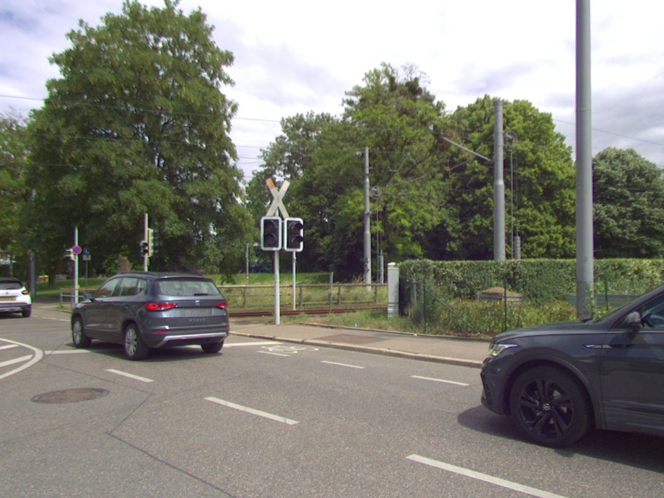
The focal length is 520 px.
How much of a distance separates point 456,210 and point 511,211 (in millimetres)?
4788

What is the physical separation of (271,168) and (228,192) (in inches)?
1564

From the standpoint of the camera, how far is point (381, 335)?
12532mm

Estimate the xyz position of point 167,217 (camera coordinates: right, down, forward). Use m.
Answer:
(-9.09, -1.65, 29.50)

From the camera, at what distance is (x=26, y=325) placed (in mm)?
17825

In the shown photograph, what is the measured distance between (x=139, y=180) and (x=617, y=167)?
51.8m

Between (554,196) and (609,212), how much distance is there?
20.6 m

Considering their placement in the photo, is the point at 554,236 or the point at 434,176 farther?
the point at 434,176

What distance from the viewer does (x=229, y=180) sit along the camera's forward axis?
3190cm

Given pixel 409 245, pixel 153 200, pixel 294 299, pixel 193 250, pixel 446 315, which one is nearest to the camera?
pixel 446 315

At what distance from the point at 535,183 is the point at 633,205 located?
940 inches

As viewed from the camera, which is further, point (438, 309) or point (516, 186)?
point (516, 186)

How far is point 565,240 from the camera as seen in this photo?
39.0m

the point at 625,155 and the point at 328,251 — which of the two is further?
the point at 625,155

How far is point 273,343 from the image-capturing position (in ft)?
40.1

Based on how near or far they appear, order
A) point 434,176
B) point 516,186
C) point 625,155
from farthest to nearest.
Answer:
point 625,155
point 434,176
point 516,186

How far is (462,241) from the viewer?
4169cm

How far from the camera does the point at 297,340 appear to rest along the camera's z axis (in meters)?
12.1

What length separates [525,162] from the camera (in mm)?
39747

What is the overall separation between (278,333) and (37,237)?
79.4 feet

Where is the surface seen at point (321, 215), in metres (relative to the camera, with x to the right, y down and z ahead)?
(-1.20, -4.04, 65.80)

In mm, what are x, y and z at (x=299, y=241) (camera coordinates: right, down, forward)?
(-973, -218, 15878)

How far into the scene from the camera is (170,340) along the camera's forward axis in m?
8.77
